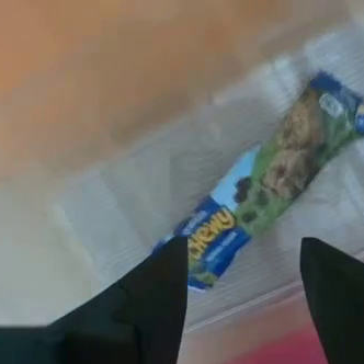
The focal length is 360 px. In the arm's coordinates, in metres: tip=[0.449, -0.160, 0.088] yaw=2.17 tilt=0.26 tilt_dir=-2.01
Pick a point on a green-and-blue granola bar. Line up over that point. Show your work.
Green-and-blue granola bar: pixel (276, 176)
Spot straight below the gripper: (242, 222)
Error right in the picture ≈ 0.014 m
Error up in the picture ≈ 0.021 m
Picture right, in the arm's axes = (cos(yaw), sin(yaw)) = (cos(2.17), sin(2.17)) = (-0.564, 0.826)
Picture up, in the arm's axes = (-sin(yaw), cos(yaw)) = (-0.826, -0.564)
Move = error right × picture right + error up × picture up = 0.014 × (-0.564, 0.826) + 0.021 × (-0.826, -0.564) = (-0.025, 0.000) m
Target = tip + move = (0.449, -0.160) + (-0.025, 0.000) = (0.424, -0.160) m
Length of the move = √((-0.025)² + 0.000²) = 0.025 m
Lined up before the move (within 0.02 m)? 0.025 ≥ 0.02, so no
